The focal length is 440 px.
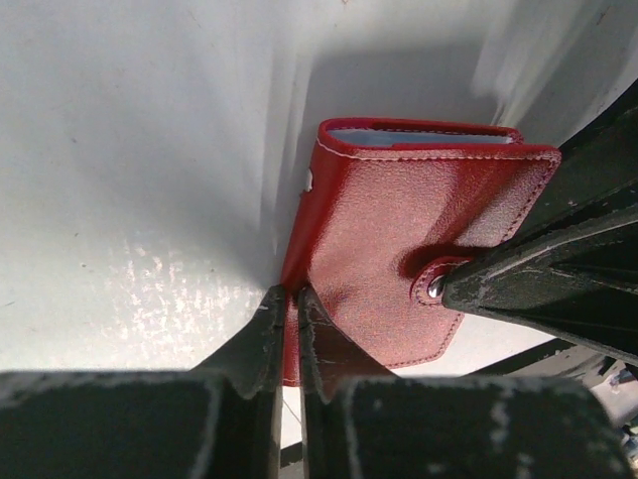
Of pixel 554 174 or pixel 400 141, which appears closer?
pixel 400 141

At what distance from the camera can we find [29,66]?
0.265 feet

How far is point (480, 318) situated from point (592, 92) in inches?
5.12

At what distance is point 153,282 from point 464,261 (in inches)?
4.10

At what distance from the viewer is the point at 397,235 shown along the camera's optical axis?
136 millimetres

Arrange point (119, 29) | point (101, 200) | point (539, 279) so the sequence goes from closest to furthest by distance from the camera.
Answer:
point (119, 29)
point (101, 200)
point (539, 279)

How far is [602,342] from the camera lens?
0.448ft

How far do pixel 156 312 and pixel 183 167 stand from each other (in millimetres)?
52

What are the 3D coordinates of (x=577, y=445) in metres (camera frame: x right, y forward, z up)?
(0.018, 0.031, -0.015)

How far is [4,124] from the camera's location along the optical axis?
85 mm

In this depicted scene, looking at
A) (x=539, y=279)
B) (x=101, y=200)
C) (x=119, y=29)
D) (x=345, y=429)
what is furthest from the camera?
(x=539, y=279)

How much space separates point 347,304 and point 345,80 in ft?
0.24

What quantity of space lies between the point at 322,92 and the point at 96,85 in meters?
0.05

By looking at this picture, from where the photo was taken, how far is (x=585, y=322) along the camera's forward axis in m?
0.14

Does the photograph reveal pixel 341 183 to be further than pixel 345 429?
Yes

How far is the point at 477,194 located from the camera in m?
0.14

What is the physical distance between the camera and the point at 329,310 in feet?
0.49

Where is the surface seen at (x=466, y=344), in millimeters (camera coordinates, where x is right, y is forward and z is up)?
(88, 263, -63)

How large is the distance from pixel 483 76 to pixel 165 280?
0.12m

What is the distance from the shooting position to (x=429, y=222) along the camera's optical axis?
0.14 metres

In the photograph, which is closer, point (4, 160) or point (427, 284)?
point (4, 160)

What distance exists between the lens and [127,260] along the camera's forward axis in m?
0.12

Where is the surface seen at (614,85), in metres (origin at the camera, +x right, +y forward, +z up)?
(0.110, 0.167, 0.058)
